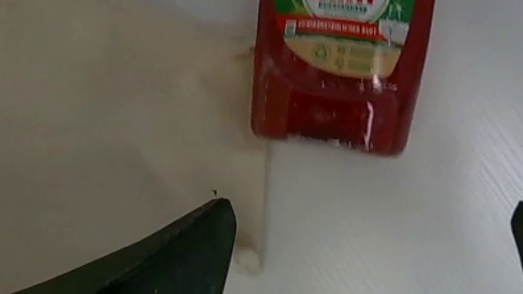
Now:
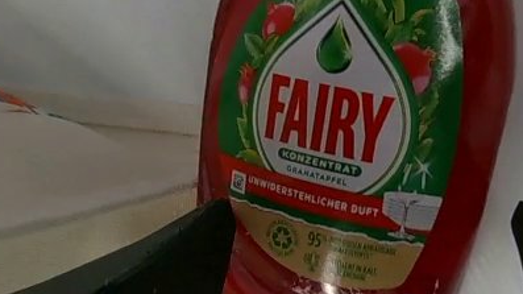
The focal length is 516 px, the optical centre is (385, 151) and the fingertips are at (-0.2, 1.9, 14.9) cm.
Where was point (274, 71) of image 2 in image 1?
out of view
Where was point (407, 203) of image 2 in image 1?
[391, 27]
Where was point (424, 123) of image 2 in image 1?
out of view
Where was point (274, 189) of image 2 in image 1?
[315, 26]
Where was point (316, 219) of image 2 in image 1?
[341, 39]
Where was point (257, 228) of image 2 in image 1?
[304, 51]
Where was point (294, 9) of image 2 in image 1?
out of view
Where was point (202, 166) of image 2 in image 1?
[260, 28]
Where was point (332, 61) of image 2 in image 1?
out of view
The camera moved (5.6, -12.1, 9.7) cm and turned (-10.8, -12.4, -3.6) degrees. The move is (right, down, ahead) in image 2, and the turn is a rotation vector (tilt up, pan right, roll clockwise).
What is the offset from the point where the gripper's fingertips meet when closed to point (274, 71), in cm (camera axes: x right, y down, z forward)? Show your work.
Match in image 1: out of view, so can't triangulate
Depth: about 13.9 cm
Right of the camera = (x - centre x) * depth / focal length = (274 - 385) * 13.9 / 516 = -3.0 cm
Down from the camera = (y - centre y) * depth / focal length = (71 - 151) * 13.9 / 516 = -2.2 cm
Offset = (right, down, depth) - fingertips = (-3.0, -2.2, 13.9) - (-0.2, 1.9, 14.9) = (-2.8, -4.1, -1.0) cm
Between the fingers? no
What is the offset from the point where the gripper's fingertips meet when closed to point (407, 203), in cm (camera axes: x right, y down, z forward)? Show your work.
Match in image 1: (391, 27)
Lens distortion: small
With the camera's turn undone = (391, 27) rotated by (10.8, 12.4, 3.6) degrees = (521, -83)
Shift in y = -83 - 203 = -286 px
Pixels from centre = -83 - 151 = -234 px
Depth = (focal length * move down - pixels from centre * move ahead) / shift = (516 * (-12.1) - (-234) * 9.7) / (-286) = (-6243.6 - (-2269.8)) / (-286) = -3973.8 / (-286) = 13.9 cm
Right of the camera = (x - centre x) * depth / focal length = (407 - 385) * 13.9 / 516 = 0.6 cm
Down from the camera = (y - centre y) * depth / focal length = (203 - 151) * 13.9 / 516 = 1.4 cm
Offset = (right, down, depth) - fingertips = (0.6, 1.4, 13.9) - (-0.2, 1.9, 14.9) = (0.8, -0.5, -1.0) cm
Between the fingers? maybe
